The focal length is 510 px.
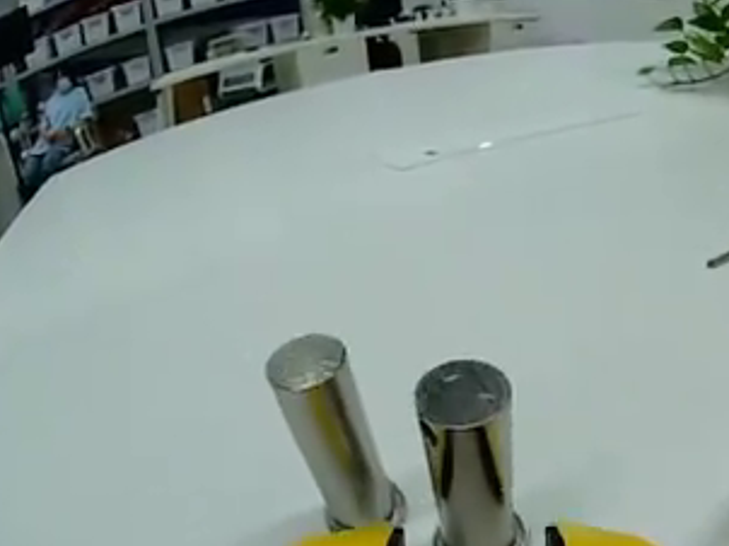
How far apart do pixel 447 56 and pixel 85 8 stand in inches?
139.80

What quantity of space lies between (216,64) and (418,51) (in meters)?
1.756

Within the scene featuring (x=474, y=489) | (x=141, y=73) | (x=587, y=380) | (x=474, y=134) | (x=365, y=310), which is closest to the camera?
(x=474, y=489)

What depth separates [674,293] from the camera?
20.9 cm

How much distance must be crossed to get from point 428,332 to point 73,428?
6.96 inches

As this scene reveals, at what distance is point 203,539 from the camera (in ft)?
0.485

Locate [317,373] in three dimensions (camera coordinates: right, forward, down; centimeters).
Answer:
(-1.1, 11.3, 2.2)

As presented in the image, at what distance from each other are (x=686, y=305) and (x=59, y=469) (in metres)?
0.294

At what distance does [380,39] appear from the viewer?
3457 mm

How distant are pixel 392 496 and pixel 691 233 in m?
0.231

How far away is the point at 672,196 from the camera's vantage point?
298 millimetres

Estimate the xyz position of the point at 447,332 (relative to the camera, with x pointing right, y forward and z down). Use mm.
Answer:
(36, 219, 26)

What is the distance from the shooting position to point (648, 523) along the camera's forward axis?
11.9cm

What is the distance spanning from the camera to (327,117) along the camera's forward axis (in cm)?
65.5

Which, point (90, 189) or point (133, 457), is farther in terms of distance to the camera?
point (90, 189)

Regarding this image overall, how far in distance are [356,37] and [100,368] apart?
8.962ft

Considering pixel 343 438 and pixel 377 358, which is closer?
pixel 343 438

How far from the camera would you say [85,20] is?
381.3cm

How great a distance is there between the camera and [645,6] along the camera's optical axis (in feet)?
8.074

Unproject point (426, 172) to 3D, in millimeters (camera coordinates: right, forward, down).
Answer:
(47, 398, -79)

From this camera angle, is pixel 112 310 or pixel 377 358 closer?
pixel 377 358

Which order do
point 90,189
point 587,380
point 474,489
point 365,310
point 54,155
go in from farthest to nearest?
point 54,155, point 90,189, point 365,310, point 587,380, point 474,489

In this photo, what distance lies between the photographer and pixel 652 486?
129mm
